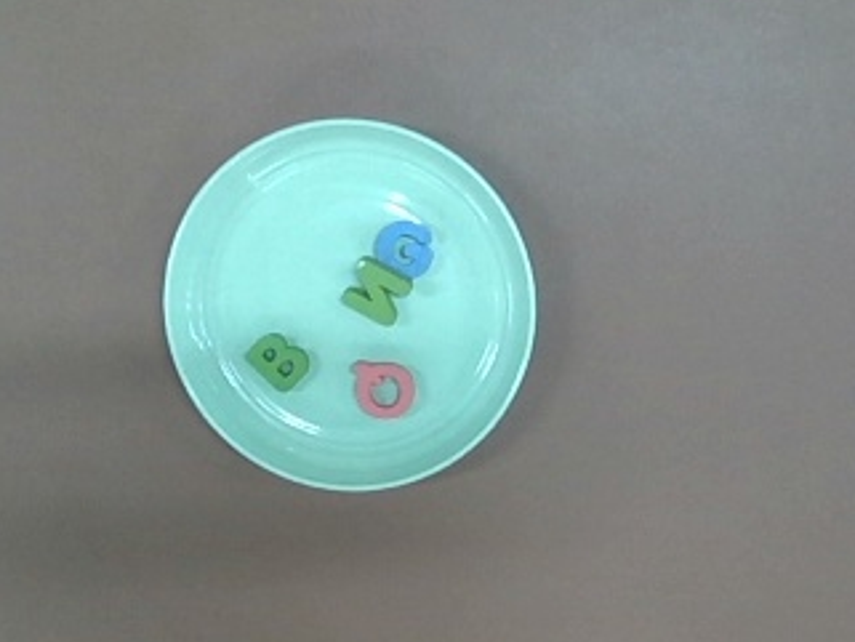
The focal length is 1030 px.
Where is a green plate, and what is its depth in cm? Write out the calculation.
Location: (347, 302)
Endpoints: (166, 305), (534, 305)
Apparent size = 534 − 166 = 368 px
Actual size ≈ 19.7 cm
Distance = focal length × actual size / apparent size = 1030 × 19.7 / 368 = 55.1 cm
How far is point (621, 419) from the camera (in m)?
0.586
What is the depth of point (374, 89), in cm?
54.7
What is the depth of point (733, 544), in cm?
60.2
